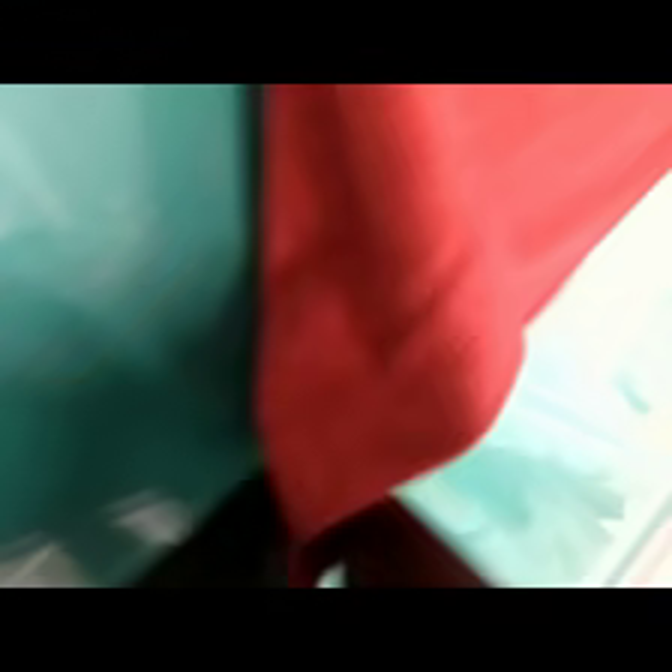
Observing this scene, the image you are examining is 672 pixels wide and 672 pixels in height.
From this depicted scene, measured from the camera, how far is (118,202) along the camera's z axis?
0.126 m

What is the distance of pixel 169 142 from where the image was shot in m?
0.127

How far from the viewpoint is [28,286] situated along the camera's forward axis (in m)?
0.123

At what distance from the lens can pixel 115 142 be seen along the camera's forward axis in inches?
4.77

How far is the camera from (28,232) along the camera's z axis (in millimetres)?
119

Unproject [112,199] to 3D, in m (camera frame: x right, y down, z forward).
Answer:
(-0.035, -0.026, 0.125)

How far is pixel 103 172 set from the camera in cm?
12.2

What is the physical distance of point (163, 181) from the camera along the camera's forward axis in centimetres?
12.9

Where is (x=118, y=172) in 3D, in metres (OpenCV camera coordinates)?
(-0.033, -0.030, 0.124)

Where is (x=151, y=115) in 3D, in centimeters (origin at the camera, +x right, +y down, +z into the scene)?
(-2.8, -4.0, 12.3)

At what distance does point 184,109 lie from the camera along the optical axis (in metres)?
0.126

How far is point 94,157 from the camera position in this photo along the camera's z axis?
12.0 cm
